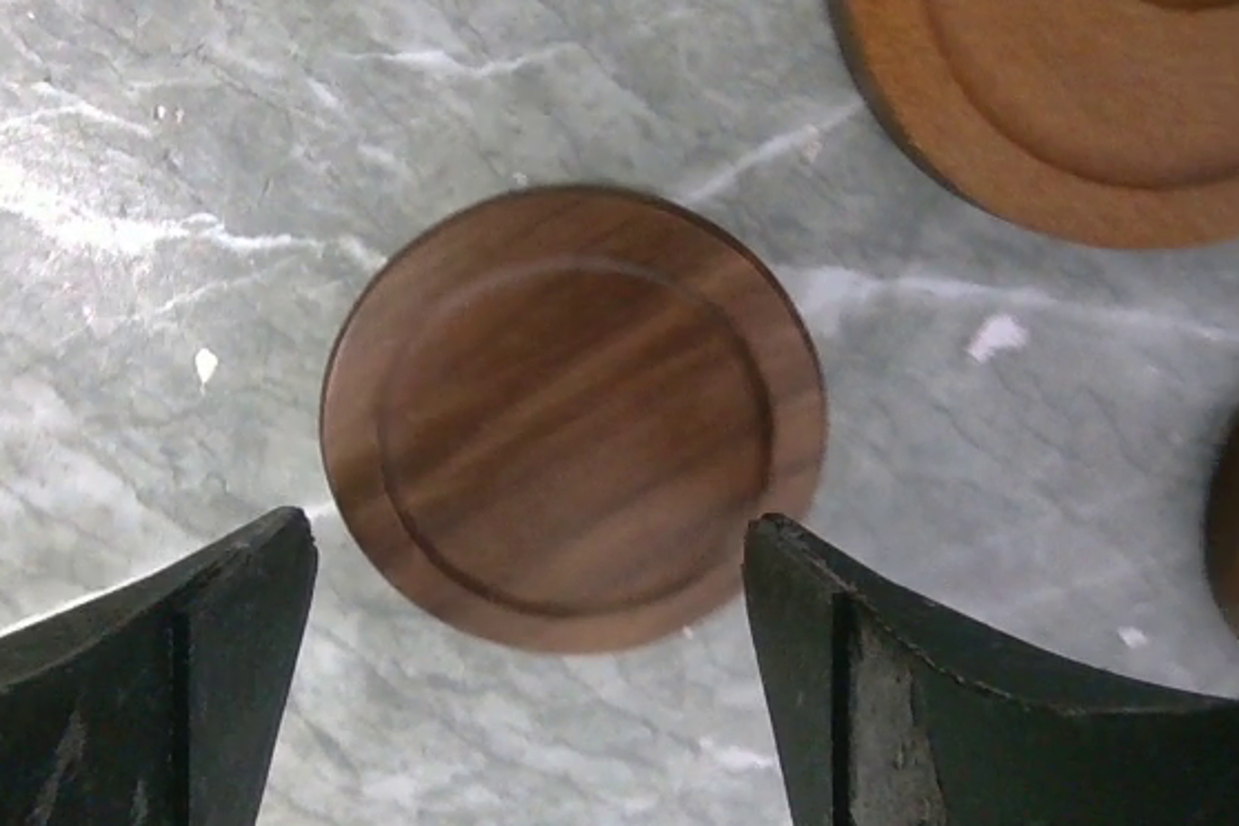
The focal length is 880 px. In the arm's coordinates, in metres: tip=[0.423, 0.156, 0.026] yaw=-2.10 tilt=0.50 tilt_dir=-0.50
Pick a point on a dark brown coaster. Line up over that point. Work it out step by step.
Dark brown coaster: at (571, 394)
Going straight down, the gripper lands at: (544, 491)
Error right in the picture ≈ 0.005 m
Error up in the picture ≈ 0.019 m
Picture right, in the arm's axes = (cos(yaw), sin(yaw)) = (cos(-2.10), sin(-2.10)) = (-0.505, -0.863)
Picture up, in the arm's axes = (-sin(yaw), cos(yaw)) = (0.863, -0.505)
Move = error right × picture right + error up × picture up = 0.005 × (-0.505, -0.863) + 0.019 × (0.863, -0.505) = (0.014, -0.014) m
New position = tip + move = (0.423, 0.156) + (0.014, -0.014) = (0.437, 0.142) m
Length of the move = √(0.014² + (-0.014)²) = 0.01980 m
Lined up to begin with (within 0.02 m)? 0.01980 < 0.02, so yes
